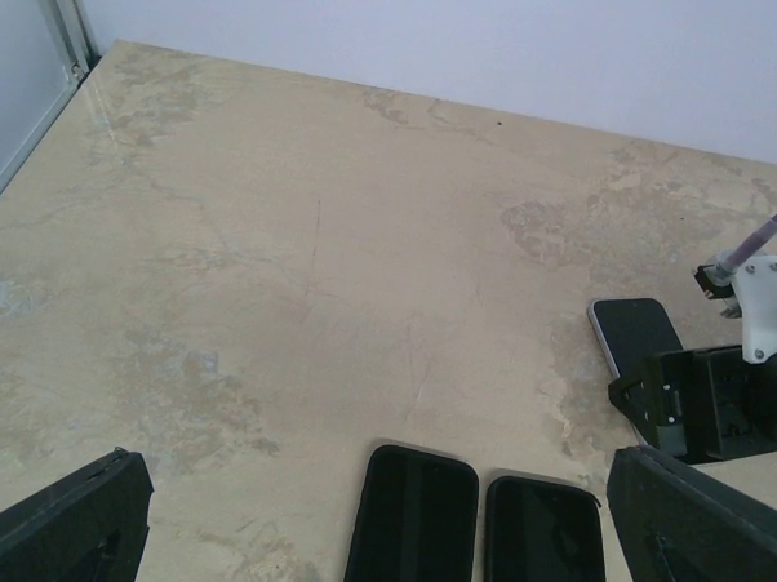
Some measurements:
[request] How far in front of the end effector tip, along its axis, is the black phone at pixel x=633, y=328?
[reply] approximately 0.307 m
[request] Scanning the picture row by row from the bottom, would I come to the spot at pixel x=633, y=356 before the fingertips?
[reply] no
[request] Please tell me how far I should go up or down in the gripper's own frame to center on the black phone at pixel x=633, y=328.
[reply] 0.136 m down
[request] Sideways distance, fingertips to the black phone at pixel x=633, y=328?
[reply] 0.219 m to the right
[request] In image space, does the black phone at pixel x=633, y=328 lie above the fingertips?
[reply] yes
